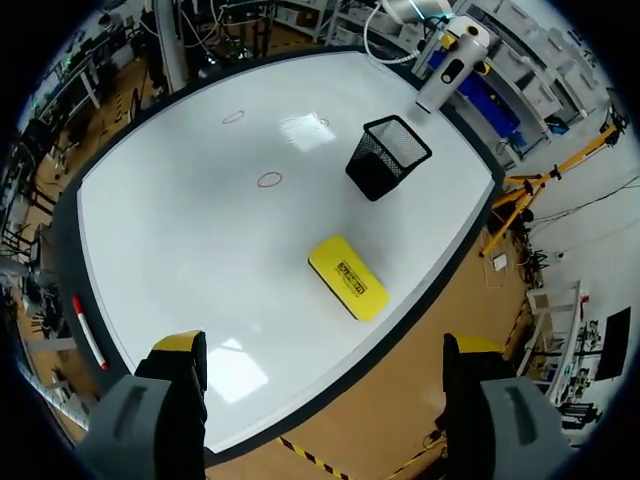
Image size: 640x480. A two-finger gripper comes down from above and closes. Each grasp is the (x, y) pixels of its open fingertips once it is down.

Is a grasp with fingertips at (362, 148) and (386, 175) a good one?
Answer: No

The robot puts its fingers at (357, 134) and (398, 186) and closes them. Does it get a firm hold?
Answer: Yes

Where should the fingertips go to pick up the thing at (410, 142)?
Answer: [[361, 133], [406, 182]]

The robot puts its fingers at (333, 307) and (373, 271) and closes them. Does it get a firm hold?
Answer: Yes

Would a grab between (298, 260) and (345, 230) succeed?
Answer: No

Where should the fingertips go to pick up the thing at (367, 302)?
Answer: [[321, 295], [367, 263]]

